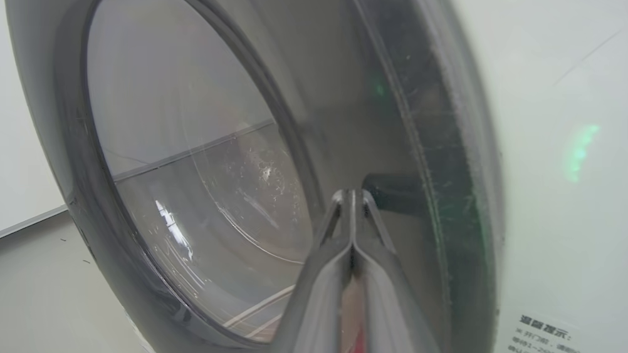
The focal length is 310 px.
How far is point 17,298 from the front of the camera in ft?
2.41

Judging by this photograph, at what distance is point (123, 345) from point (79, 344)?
89mm

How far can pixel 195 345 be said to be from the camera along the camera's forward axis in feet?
0.95

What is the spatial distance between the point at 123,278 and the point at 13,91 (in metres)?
0.78

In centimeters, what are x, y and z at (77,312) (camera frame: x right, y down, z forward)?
(-52.5, 30.1, 69.5)

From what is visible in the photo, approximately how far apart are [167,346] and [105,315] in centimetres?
50.7

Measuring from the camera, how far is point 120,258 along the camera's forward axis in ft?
1.10

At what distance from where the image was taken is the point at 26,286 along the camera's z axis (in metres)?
0.77

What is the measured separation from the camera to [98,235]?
335 mm

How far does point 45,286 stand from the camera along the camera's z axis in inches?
30.40

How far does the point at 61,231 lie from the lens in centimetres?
99.3

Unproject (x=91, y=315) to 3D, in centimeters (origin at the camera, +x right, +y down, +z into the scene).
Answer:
(-48.8, 30.6, 68.7)

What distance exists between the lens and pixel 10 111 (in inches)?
31.91

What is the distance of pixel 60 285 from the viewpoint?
77.4cm

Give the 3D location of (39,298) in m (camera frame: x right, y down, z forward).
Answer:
(-0.643, 0.286, 0.735)
